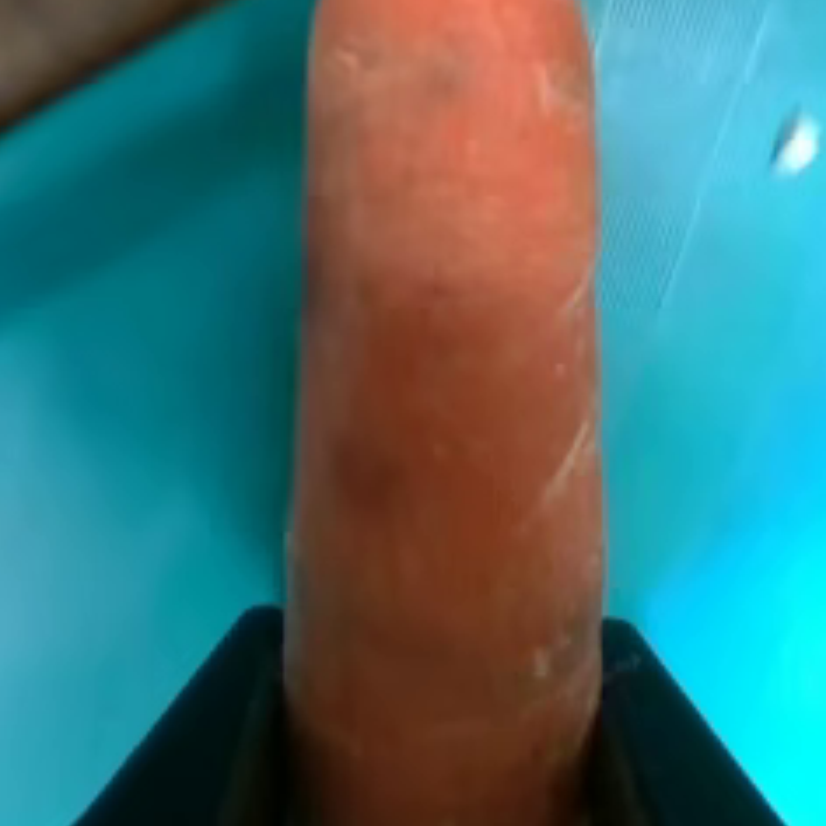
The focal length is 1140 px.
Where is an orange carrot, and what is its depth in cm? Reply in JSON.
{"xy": [446, 544], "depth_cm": 6.7}
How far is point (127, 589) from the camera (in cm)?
10.2
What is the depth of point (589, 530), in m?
0.07
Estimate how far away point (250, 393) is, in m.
0.10
